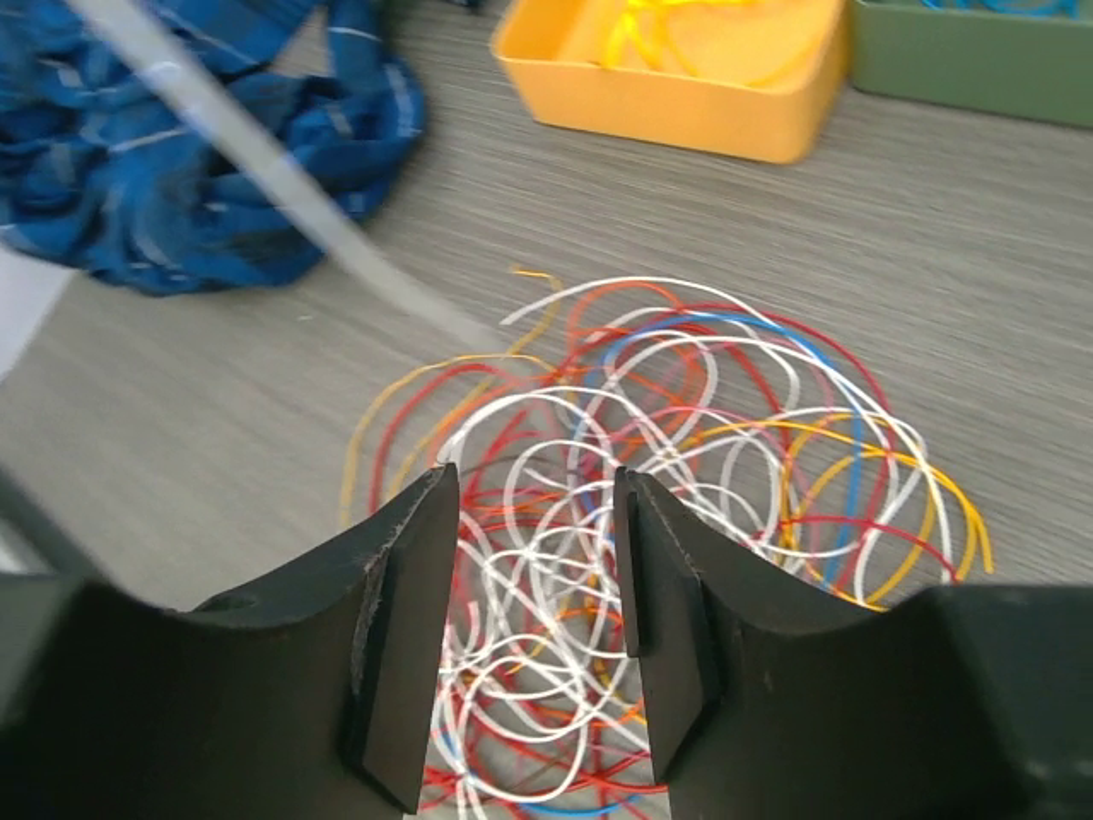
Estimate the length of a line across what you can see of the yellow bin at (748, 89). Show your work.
Physical span ≈ 17.9 cm
Edge pixels: (513, 82), (841, 82)
Span in pixels = 841 - 513 = 328 px
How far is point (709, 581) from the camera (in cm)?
8.3
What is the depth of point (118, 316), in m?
0.53
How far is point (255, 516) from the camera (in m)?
0.42
